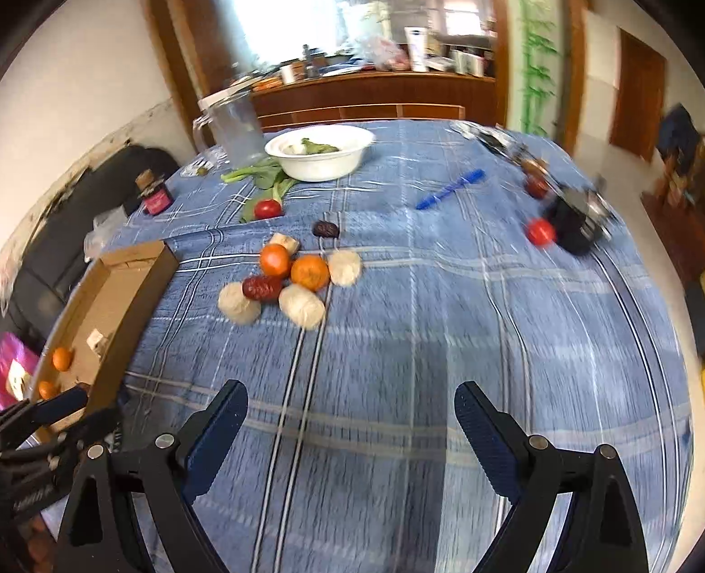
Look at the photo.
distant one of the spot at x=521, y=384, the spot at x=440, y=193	the spot at x=440, y=193
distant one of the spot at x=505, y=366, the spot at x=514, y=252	the spot at x=514, y=252
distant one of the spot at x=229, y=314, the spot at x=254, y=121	the spot at x=254, y=121
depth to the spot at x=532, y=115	700 millimeters
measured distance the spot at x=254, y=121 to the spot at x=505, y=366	490 millimeters
